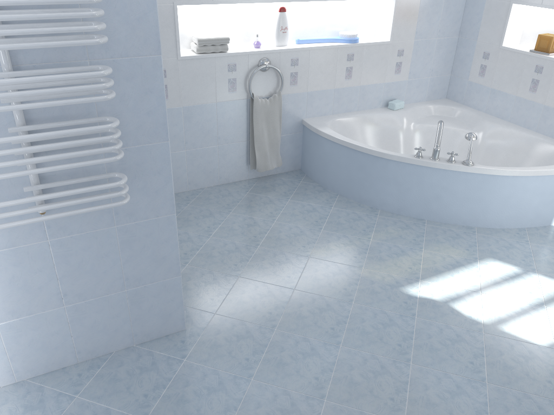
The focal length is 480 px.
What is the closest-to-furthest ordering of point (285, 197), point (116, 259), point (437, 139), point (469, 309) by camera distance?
point (116, 259), point (469, 309), point (437, 139), point (285, 197)

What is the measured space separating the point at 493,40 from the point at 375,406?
3.21 metres

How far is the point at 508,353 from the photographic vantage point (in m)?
2.31

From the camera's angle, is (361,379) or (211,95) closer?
(361,379)

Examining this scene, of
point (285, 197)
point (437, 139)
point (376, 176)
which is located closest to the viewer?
point (437, 139)

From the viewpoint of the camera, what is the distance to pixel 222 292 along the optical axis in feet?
8.68

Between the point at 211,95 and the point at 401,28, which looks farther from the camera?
the point at 401,28

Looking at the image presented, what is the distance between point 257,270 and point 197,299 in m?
0.41

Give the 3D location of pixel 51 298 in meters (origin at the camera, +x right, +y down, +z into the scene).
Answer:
(-0.93, 0.37, 1.98)

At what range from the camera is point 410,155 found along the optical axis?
327cm

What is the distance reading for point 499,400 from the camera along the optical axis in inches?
81.6

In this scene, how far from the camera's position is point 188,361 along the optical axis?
2216 mm

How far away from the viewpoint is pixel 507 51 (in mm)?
3833

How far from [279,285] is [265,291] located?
101mm

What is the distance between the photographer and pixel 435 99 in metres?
4.44

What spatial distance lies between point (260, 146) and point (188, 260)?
121 cm

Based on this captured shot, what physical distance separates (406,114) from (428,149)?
356 millimetres

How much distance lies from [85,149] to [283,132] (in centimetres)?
234

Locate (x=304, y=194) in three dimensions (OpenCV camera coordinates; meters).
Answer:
(0.21, -0.10, 3.69)

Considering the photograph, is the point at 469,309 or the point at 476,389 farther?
the point at 469,309

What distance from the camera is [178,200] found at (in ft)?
11.6

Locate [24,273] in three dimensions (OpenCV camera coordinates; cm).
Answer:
(-99, 26, 187)

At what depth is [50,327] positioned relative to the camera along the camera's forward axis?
80.2 inches
